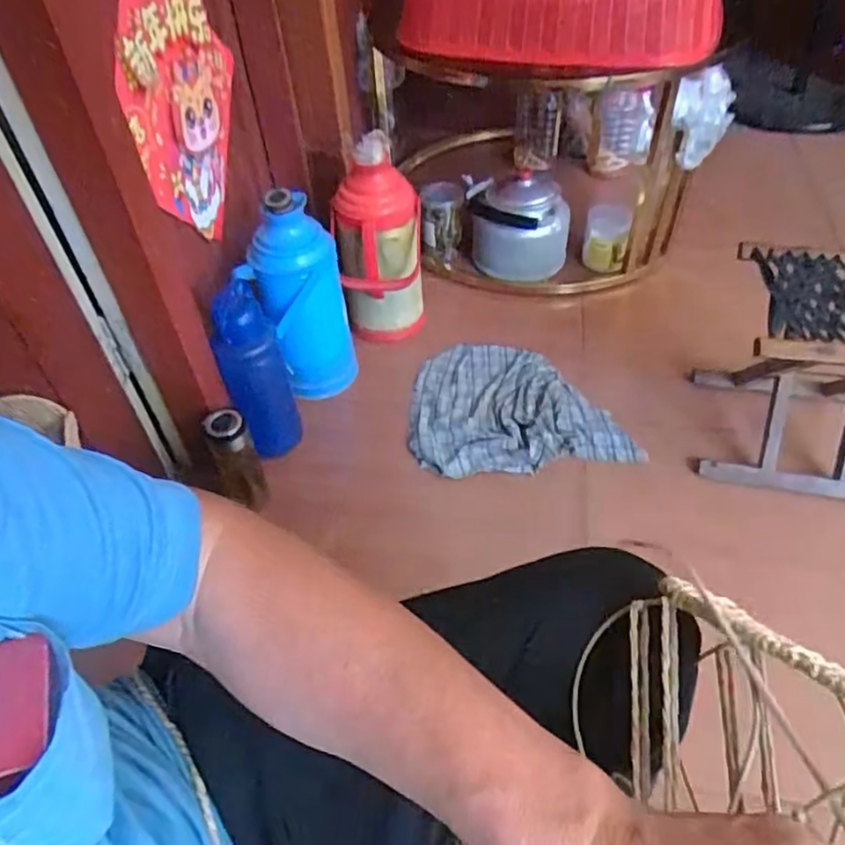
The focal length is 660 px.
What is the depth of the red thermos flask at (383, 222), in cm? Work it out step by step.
Edges: (374, 129), (380, 340)
Physical span ≈ 39.6 cm
Span in pixels = √((380 - 374)² + (340 - 129)²) = 211 px
Distance from the camera = focal length · physical span / span in pixels = 660 · 39.6 / 211 = 123.9 cm
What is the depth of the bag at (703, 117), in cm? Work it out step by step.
Edges: (704, 68), (698, 167)
Physical span ≈ 19.2 cm
Span in pixels = √((704 - 698)² + (167 - 68)²) = 99 px
Distance from the camera = focal length · physical span / span in pixels = 660 · 19.2 / 99 = 128.0 cm
